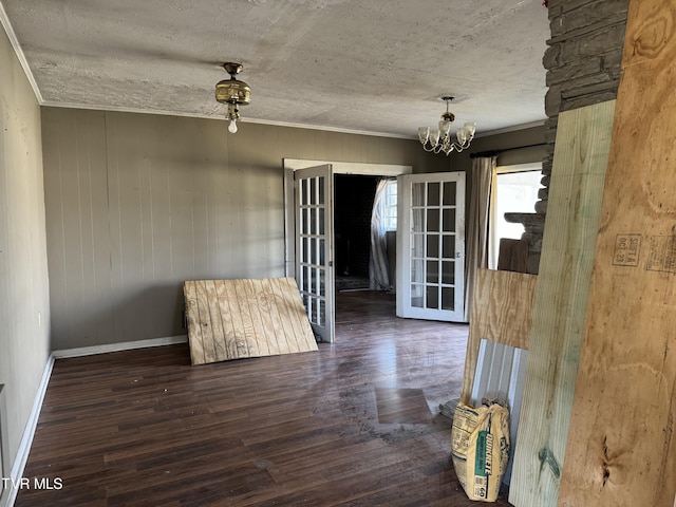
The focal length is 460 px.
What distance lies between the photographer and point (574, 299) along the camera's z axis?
6.39 feet

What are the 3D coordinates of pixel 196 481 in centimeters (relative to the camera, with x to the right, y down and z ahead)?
(-73, 118, 241)

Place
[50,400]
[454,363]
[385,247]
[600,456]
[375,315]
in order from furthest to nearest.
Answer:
1. [385,247]
2. [375,315]
3. [454,363]
4. [50,400]
5. [600,456]

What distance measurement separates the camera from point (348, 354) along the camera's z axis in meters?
4.68

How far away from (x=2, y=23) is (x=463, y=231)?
197 inches

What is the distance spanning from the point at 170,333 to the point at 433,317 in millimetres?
3323

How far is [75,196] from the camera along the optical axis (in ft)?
15.1

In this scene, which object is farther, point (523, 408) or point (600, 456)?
point (523, 408)

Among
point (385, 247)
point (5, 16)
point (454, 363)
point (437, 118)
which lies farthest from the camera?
point (385, 247)

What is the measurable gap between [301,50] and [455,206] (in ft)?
11.6

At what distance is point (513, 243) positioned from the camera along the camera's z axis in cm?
246

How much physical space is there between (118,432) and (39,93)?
307 centimetres

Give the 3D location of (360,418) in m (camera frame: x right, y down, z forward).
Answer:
(0.15, 1.12, 3.15)

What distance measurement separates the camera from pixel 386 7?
2.45 metres

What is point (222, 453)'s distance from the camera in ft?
8.84

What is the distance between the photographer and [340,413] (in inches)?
127

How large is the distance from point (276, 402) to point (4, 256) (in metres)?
1.97

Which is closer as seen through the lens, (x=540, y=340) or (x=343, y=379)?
(x=540, y=340)

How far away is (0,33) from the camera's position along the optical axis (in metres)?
2.52

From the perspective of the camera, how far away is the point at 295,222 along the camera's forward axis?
5.68 m

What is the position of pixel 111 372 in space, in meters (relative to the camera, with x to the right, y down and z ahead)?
(-2.03, 1.06, 4.16)

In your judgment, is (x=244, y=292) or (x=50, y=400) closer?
(x=50, y=400)

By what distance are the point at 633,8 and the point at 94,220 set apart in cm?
466
